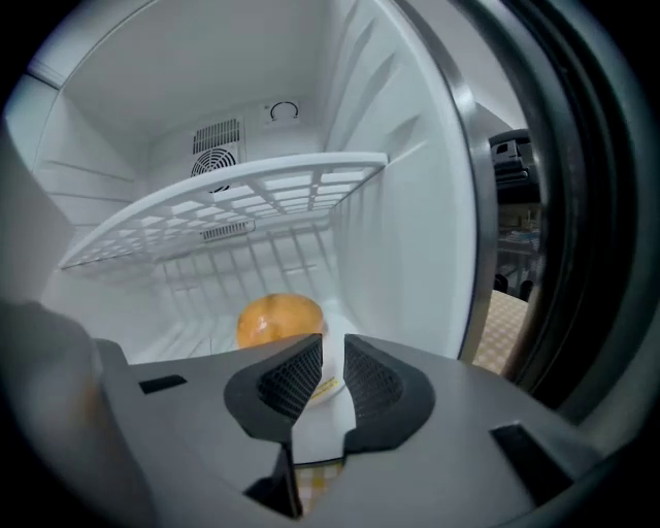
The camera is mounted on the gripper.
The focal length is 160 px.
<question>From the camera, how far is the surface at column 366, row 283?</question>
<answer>13.8 centimetres</answer>
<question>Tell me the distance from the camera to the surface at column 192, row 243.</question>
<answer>20.6 centimetres</answer>
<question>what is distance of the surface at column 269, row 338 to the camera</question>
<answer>12.3 centimetres</answer>
